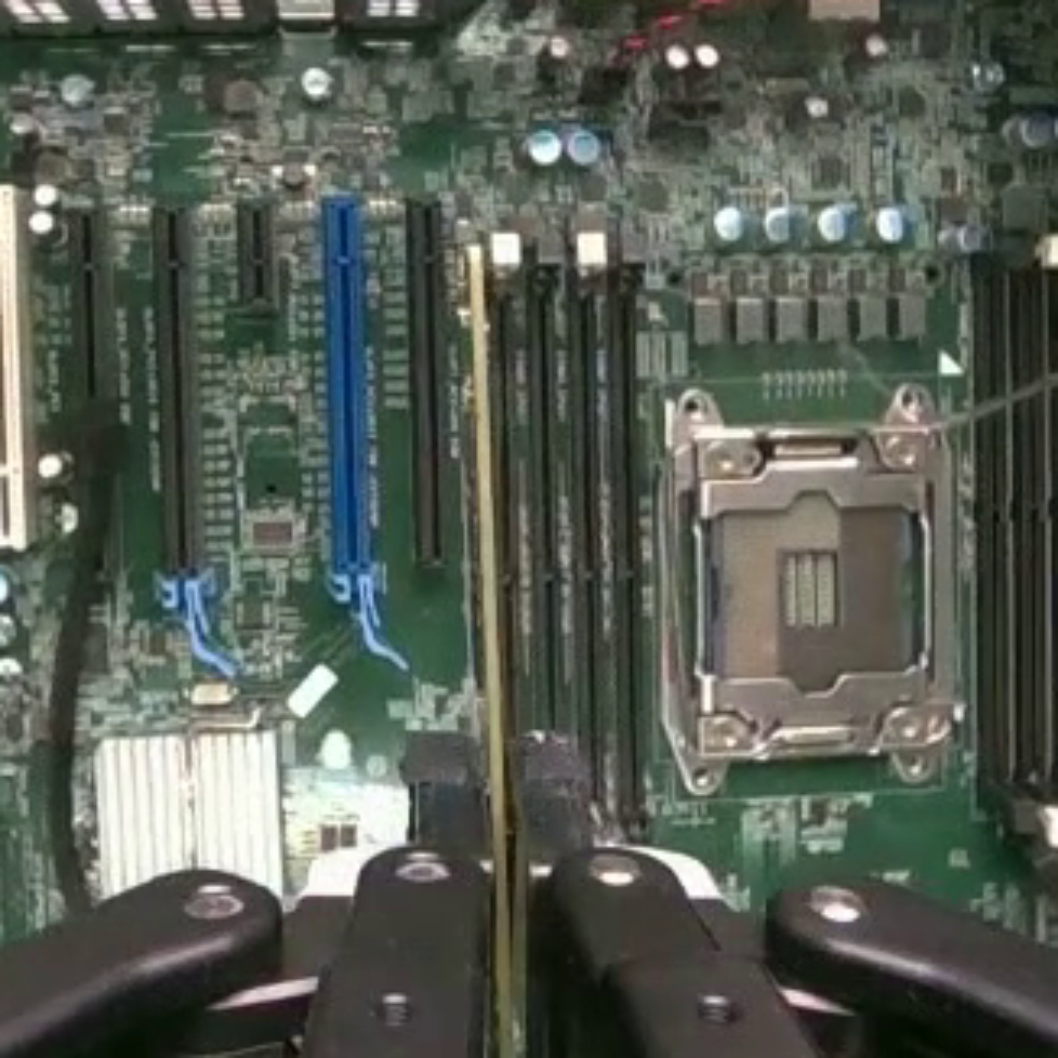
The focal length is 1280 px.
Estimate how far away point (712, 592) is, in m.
0.323
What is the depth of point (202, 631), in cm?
30.8
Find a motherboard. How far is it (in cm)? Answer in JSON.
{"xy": [611, 397], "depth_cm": 32.1}
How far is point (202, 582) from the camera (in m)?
0.310
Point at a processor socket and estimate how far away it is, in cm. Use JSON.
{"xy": [806, 537], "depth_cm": 32.4}
